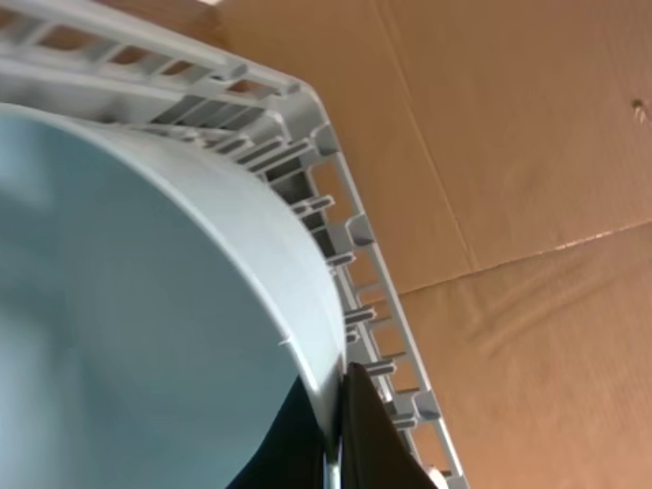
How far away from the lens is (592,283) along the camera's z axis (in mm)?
486

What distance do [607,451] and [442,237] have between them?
329 millimetres

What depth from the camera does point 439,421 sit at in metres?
0.446

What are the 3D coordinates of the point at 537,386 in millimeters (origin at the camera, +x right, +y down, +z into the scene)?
(257, 173, 537)

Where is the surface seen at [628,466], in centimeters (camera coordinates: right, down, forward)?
(36.1, 26.6, 52.8)

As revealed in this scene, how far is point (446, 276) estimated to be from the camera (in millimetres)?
531

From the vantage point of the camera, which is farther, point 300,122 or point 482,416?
point 482,416

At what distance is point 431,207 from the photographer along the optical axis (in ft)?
1.677

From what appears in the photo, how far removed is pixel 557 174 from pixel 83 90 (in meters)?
0.440

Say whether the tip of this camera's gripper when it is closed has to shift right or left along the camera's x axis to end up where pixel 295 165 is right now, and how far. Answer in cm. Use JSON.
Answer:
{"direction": "left", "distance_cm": 3.0}

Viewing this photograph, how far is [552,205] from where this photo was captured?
0.475m

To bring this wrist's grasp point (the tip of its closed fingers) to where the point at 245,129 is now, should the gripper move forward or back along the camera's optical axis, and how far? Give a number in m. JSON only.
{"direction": "forward", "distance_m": 0.318}

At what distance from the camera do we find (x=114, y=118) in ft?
0.943

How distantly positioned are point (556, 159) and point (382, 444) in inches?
18.64

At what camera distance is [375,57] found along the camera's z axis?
0.483 m

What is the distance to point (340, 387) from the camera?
0.086 m

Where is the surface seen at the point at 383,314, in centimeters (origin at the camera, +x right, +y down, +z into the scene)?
(6.2, 7.5, 47.4)

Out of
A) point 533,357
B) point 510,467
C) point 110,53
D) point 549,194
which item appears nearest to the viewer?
point 110,53

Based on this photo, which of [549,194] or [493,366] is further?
[493,366]

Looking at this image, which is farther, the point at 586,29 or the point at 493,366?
the point at 493,366

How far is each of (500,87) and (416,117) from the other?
90 mm

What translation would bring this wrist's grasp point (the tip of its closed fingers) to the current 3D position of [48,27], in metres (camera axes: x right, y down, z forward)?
(-0.120, -0.130, 0.095)

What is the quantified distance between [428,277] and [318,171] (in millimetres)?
188

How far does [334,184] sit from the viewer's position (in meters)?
0.487

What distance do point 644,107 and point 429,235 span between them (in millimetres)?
242

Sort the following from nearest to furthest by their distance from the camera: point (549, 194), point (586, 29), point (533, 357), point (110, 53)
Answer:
point (110, 53) → point (586, 29) → point (549, 194) → point (533, 357)

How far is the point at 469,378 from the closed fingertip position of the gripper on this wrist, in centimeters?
51.8
